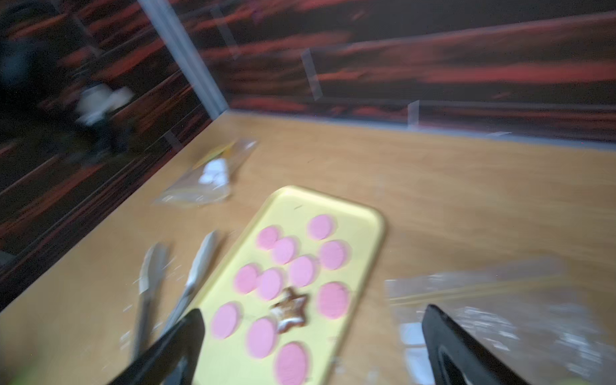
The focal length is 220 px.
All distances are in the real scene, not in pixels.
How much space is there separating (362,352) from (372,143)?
0.341 meters

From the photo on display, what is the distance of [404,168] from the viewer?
394 millimetres

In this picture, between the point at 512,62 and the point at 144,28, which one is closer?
the point at 512,62

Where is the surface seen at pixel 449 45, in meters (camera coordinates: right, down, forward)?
(0.216, -0.209, 0.340)

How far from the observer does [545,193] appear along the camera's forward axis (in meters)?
0.296

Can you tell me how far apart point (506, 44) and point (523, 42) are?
18 millimetres

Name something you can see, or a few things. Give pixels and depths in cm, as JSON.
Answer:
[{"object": "yellow tray", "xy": [376, 228], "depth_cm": 33.7}]

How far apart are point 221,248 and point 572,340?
45.4 centimetres

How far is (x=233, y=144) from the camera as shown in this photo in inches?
24.92

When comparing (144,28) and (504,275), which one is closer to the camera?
(504,275)

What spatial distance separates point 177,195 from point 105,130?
0.690 ft

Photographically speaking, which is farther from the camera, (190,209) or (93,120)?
(190,209)

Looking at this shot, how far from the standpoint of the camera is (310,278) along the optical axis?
0.320 metres

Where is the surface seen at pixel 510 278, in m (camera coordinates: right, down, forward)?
(0.227, 0.089, 0.251)

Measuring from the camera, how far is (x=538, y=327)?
0.719 feet

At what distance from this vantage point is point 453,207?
322 mm

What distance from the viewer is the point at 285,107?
2.124 feet

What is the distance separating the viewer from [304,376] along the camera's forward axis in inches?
9.92
